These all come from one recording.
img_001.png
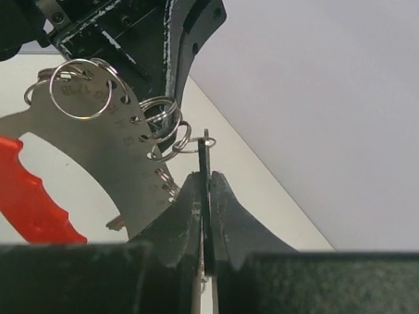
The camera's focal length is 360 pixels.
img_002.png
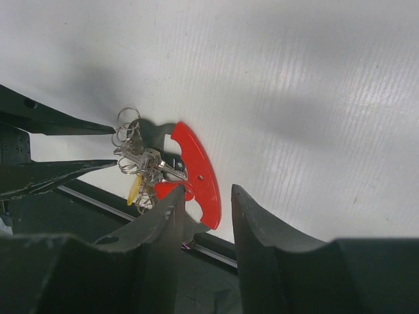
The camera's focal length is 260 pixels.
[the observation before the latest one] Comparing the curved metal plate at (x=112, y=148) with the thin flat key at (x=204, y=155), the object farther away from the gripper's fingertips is the curved metal plate.
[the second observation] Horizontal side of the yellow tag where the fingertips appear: right
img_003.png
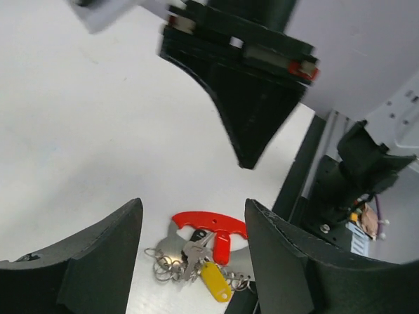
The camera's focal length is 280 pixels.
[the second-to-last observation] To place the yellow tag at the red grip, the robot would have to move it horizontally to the right in the image.
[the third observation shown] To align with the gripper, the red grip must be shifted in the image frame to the left.
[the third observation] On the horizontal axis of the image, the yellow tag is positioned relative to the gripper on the right.
